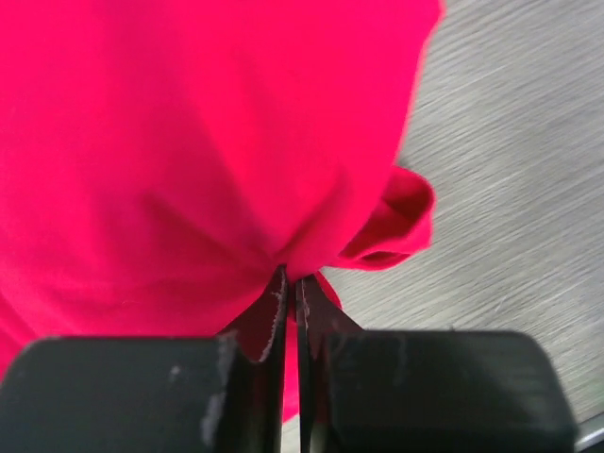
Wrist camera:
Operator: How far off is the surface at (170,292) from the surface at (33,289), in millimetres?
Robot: The estimated distance from the surface at (170,292) to the surface at (33,289) is 53 mm.
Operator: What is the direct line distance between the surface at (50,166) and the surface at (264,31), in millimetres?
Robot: As the crow flies, the surface at (50,166) to the surface at (264,31) is 97 mm.
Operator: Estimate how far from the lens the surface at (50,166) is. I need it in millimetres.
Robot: In camera coordinates, the surface at (50,166) has a depth of 142 mm.
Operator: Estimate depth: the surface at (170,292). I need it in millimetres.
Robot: The distance between the camera and the surface at (170,292) comes out to 160 mm.
